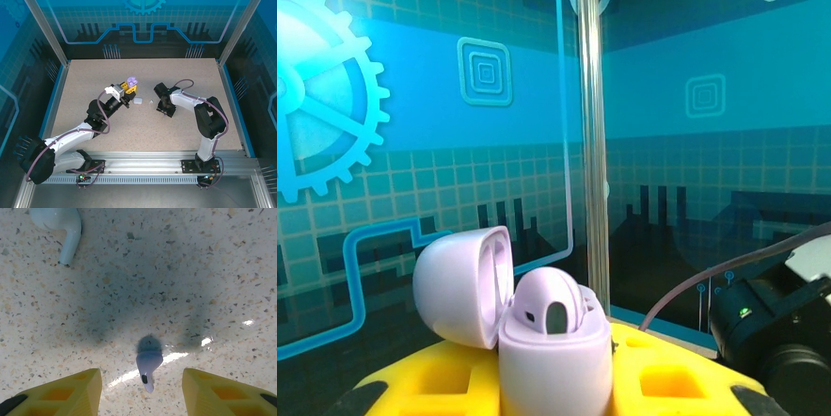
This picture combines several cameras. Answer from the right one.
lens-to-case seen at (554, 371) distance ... 56 mm
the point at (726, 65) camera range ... 654 mm
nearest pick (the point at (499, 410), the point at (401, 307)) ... The point at (499, 410)
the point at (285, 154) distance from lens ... 464 mm
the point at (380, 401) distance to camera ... 56 mm
